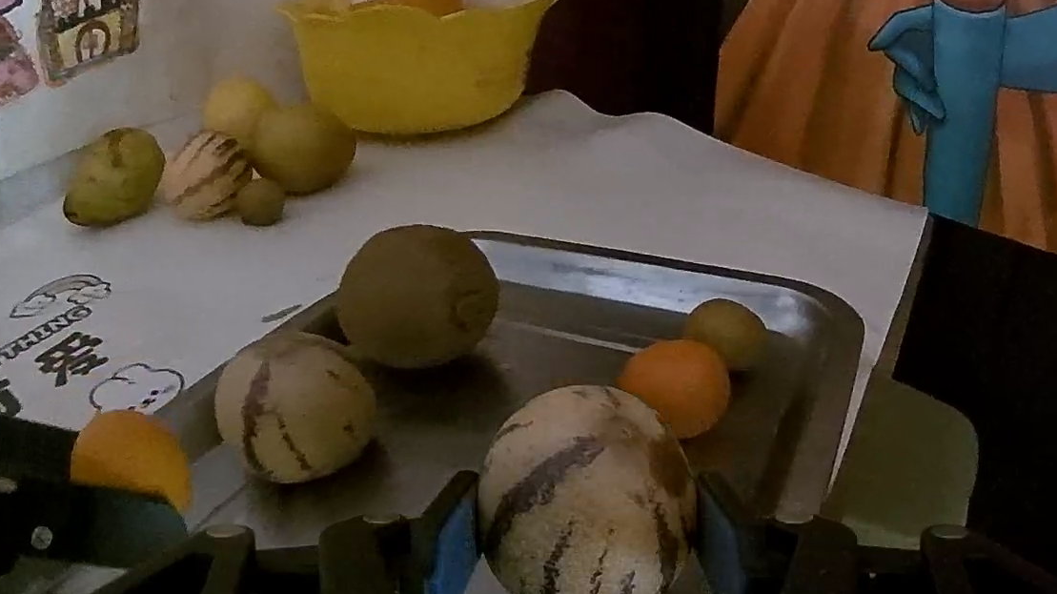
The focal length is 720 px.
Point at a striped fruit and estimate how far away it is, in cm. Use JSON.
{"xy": [588, 501], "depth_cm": 11.9}
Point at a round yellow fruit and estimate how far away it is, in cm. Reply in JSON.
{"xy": [302, 148], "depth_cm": 37.4}
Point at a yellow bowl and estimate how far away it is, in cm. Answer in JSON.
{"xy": [402, 71], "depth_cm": 42.8}
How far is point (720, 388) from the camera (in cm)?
20.8
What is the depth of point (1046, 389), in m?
0.658
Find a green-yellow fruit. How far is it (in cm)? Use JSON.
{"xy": [116, 174], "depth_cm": 33.9}
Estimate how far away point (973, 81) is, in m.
0.581
